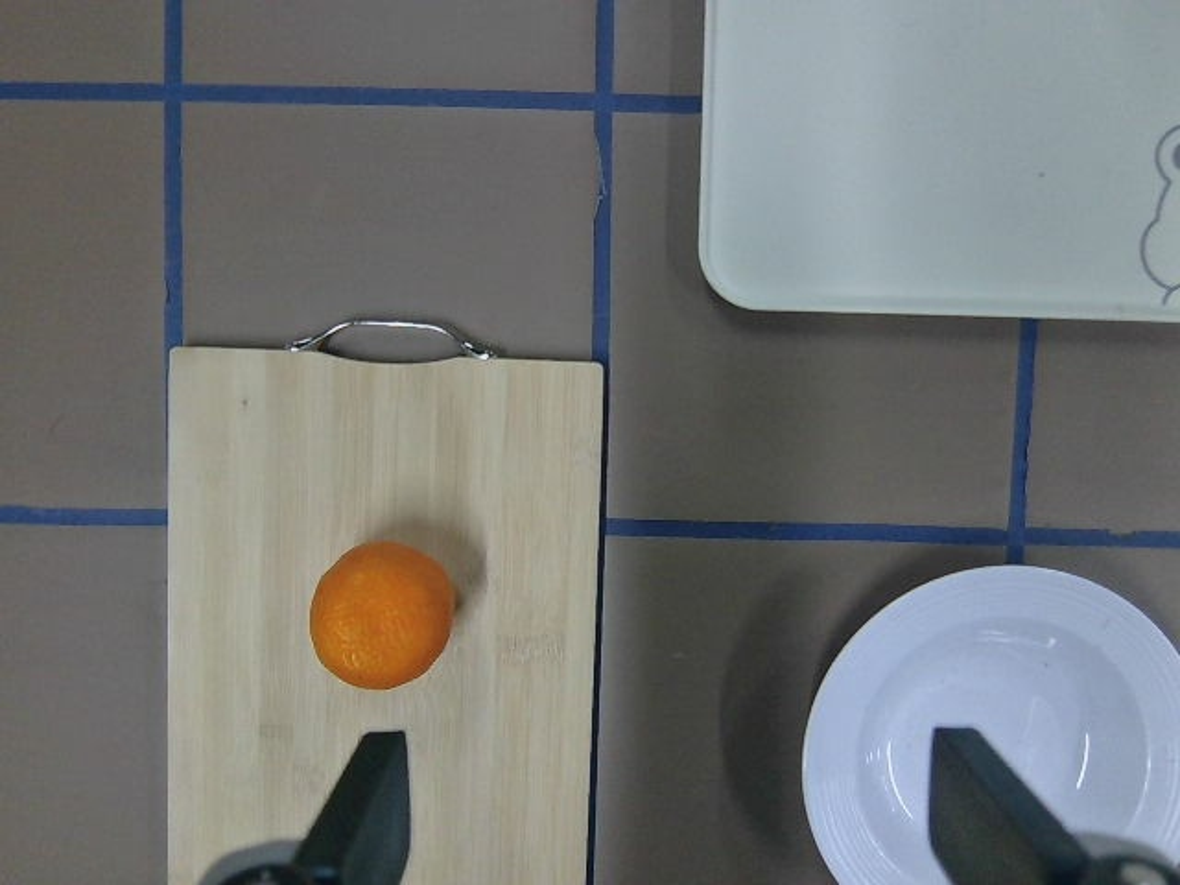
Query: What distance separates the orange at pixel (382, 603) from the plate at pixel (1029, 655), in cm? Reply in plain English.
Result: The straight-line distance between the orange at pixel (382, 603) and the plate at pixel (1029, 655) is 36 centimetres.
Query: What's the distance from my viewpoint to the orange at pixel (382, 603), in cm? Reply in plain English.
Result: In camera coordinates, the orange at pixel (382, 603) has a depth of 42 centimetres.
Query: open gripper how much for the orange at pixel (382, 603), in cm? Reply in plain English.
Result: The orange at pixel (382, 603) has a width of 7 centimetres.
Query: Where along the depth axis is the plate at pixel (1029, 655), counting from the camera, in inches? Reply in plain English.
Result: The camera is separated from the plate at pixel (1029, 655) by 19 inches.
